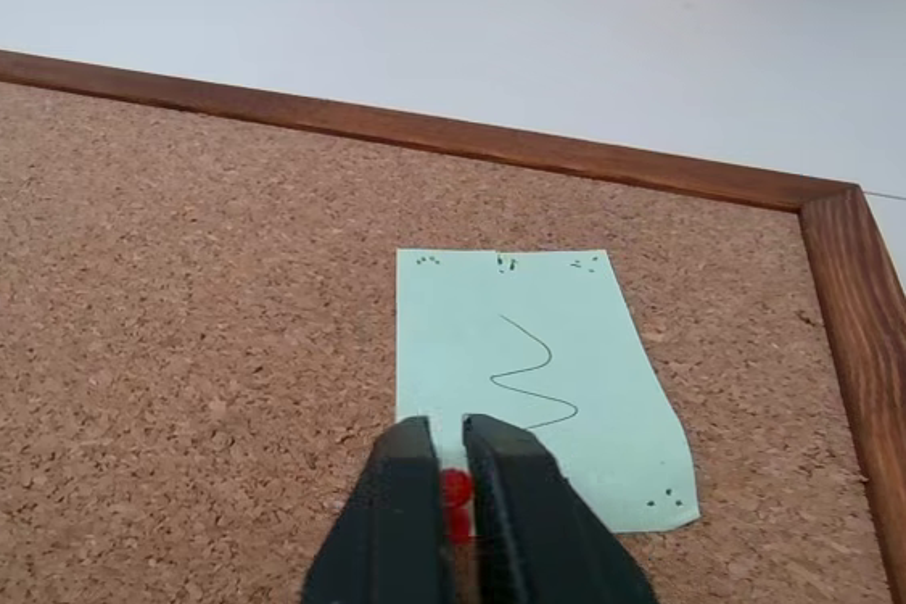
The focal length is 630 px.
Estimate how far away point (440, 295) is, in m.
0.144
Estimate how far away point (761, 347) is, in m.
0.135
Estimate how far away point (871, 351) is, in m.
0.130
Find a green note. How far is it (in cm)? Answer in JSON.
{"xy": [539, 380], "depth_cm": 12.6}
